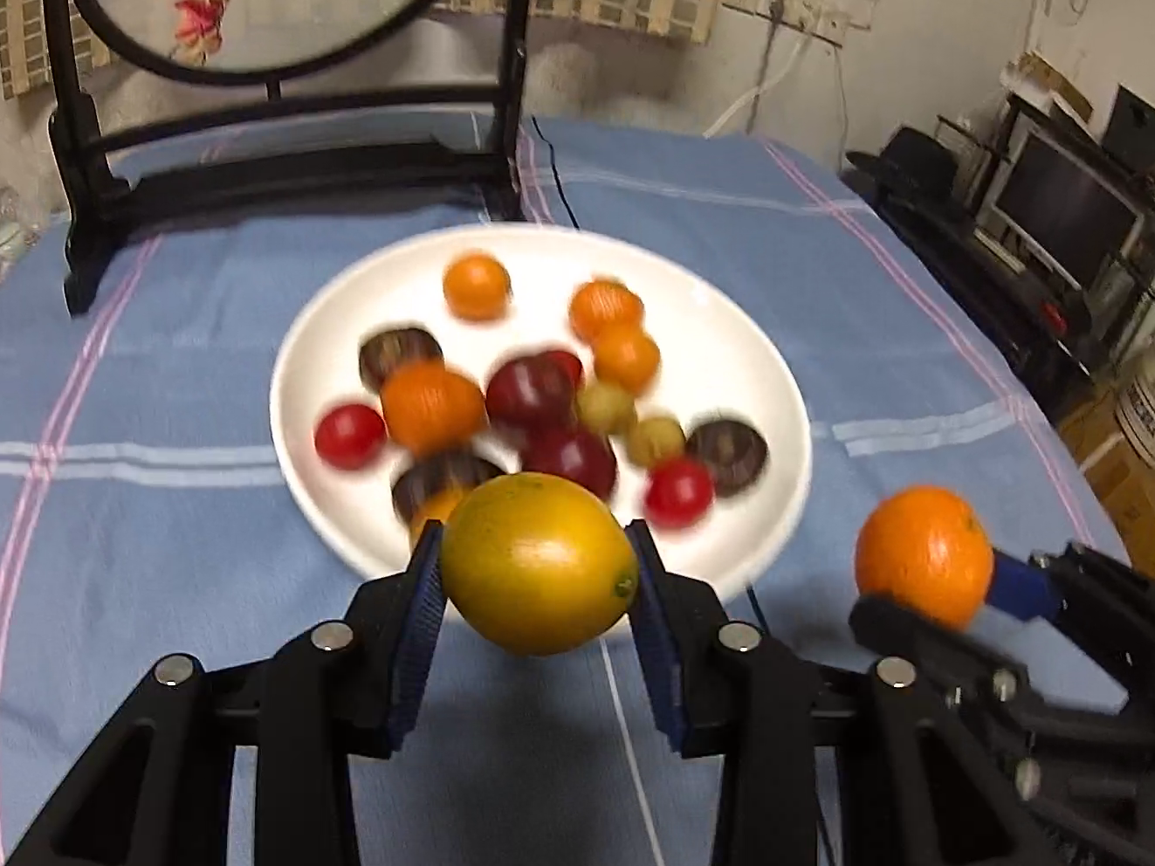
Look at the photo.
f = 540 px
1. Could you tell me whether the lemon seen at (539, 567) would fit into a gap 0.05 m wide? Format: JSON
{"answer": true}
2. Tell me the distance from the viewpoint to the white plate seen at (718, 359). Measure in metres. Format: JSON
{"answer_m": 0.297}
3. What's the straight distance from the dark fruit seen at (573, 453) over to the lemon seen at (539, 567) in metres? Format: JSON
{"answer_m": 0.111}
4. Is the dark fruit seen at (573, 453) nearer the camera than the lemon seen at (539, 567), or is it the reverse? Format: JSON
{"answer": "lemon"}
